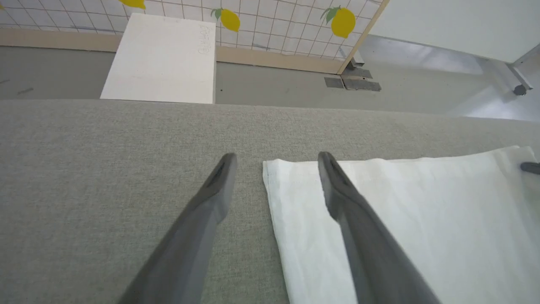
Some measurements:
Estimate depth: the surface at column 235, row 287. Answer in cm. Reply in plain English.
Answer:
13.1 centimetres from the camera.
Estimate depth: the surface at column 399, row 160. Answer in cm. Reply in plain English.
Answer:
20.7 centimetres from the camera.
Estimate depth: the gridded wall at column 295, row 25. Answer in cm. Reply in plain English.
Answer:
61.9 centimetres from the camera.
Estimate depth: the white box at column 162, row 59. Answer in cm. Reply in plain English.
Answer:
49.1 centimetres from the camera.
Estimate depth: the surface at column 155, row 45. Answer in cm. Reply in plain English.
Answer:
50.6 centimetres from the camera.
